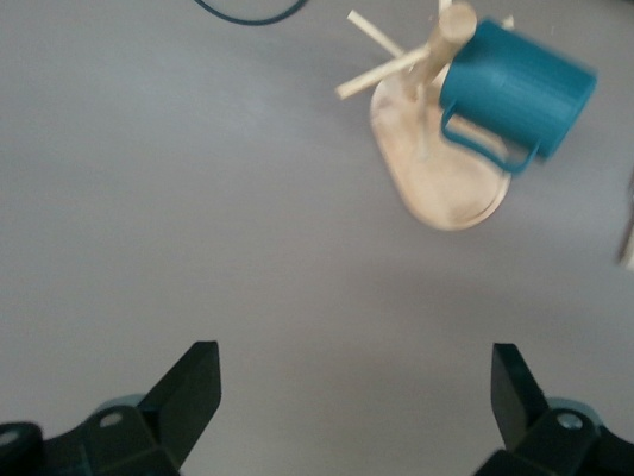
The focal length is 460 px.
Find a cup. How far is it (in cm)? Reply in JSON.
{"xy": [516, 95], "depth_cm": 32.7}
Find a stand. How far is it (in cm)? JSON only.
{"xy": [433, 167], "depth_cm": 57.3}
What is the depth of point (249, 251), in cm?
57.5
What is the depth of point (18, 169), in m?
0.551
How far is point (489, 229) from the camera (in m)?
0.592
